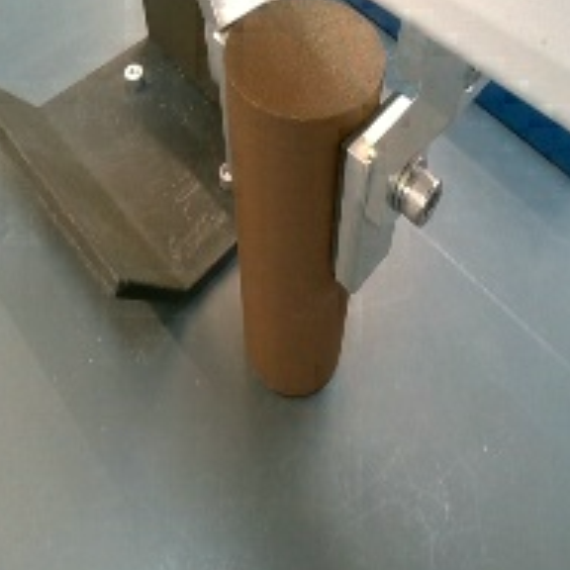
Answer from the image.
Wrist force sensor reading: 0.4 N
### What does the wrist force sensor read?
0.4 N

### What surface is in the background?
A smooth blue-grey surface

### Is it the case that point (532, 467) lies farther from the camera than the peg at (292, 197)? Return a boolean.
True

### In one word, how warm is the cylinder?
Unknown; a photo can't show its temperature.

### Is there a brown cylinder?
Yes, a brown cylinder is held between metal jaws.

